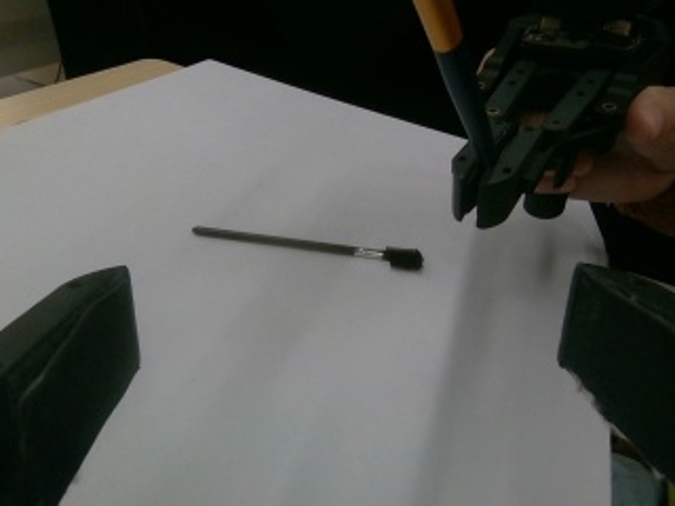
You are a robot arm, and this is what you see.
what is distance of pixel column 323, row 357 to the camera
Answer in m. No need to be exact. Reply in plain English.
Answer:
From the lens, pixel column 323, row 357 is about 0.25 m away.
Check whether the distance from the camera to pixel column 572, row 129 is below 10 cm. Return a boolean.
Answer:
false
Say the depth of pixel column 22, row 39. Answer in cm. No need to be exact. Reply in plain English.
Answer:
In camera coordinates, pixel column 22, row 39 has a depth of 142 cm.
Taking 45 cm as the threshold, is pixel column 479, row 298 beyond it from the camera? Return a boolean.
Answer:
false
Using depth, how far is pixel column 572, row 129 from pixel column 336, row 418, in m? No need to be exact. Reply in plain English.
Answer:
A straight line from pixel column 572, row 129 to pixel column 336, row 418 would be 0.16 m long.
